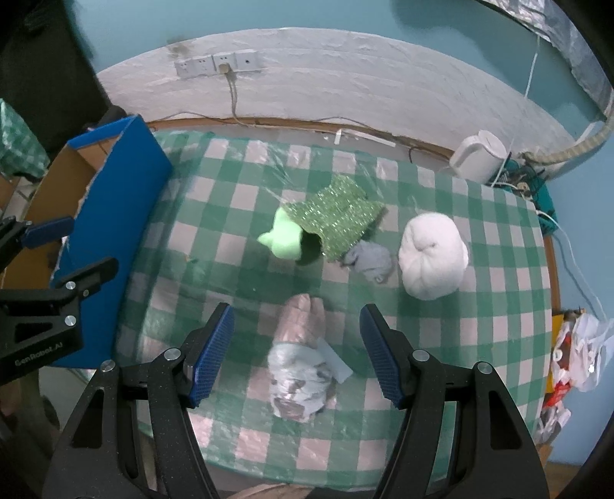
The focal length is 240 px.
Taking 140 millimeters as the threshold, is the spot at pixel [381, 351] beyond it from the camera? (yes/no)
no
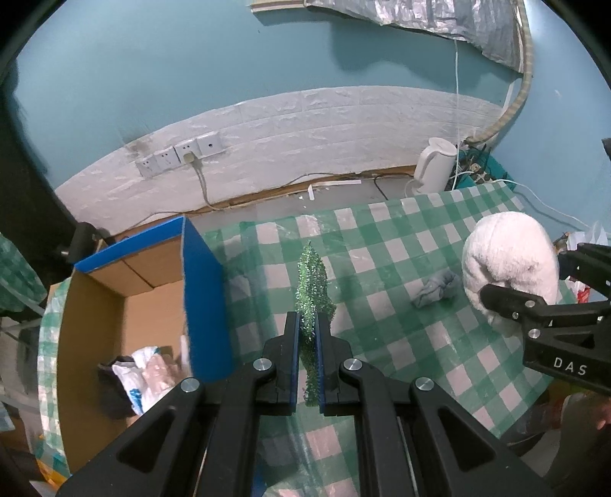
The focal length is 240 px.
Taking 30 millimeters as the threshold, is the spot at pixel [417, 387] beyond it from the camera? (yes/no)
yes
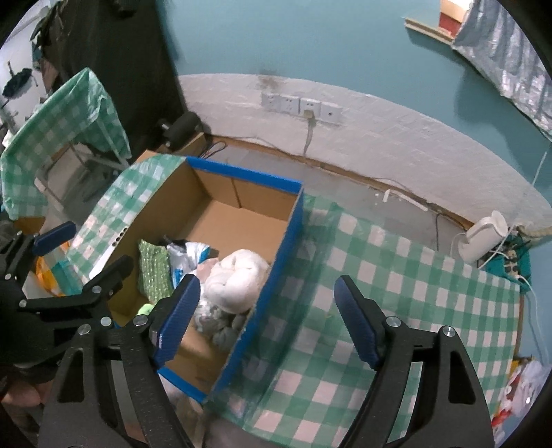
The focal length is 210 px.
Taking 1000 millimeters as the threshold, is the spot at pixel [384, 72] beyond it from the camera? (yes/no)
no
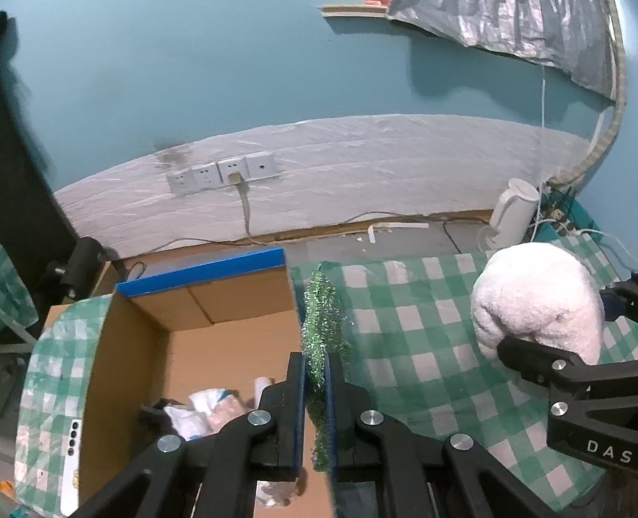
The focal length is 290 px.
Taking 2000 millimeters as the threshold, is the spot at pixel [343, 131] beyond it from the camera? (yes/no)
no
